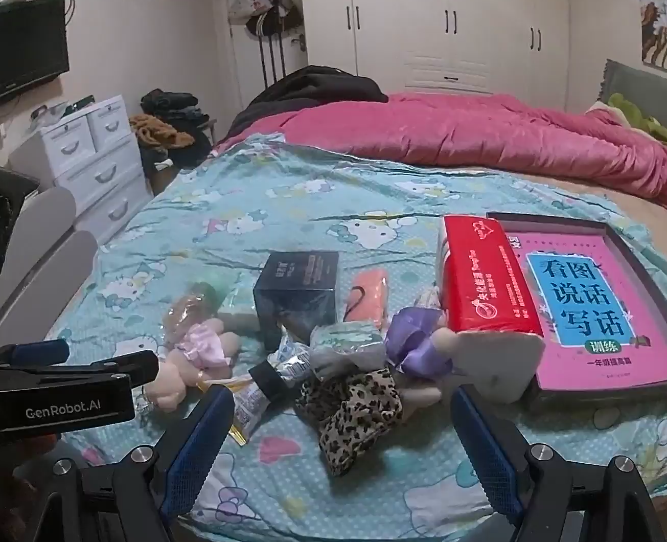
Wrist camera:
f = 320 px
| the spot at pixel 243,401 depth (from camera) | 23.3 centimetres |
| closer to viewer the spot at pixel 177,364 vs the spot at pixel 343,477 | the spot at pixel 343,477 |
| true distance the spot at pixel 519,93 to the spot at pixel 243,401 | 314.2 centimetres |
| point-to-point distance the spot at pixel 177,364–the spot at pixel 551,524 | 28.4 centimetres |
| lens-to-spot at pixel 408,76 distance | 227.0 centimetres |
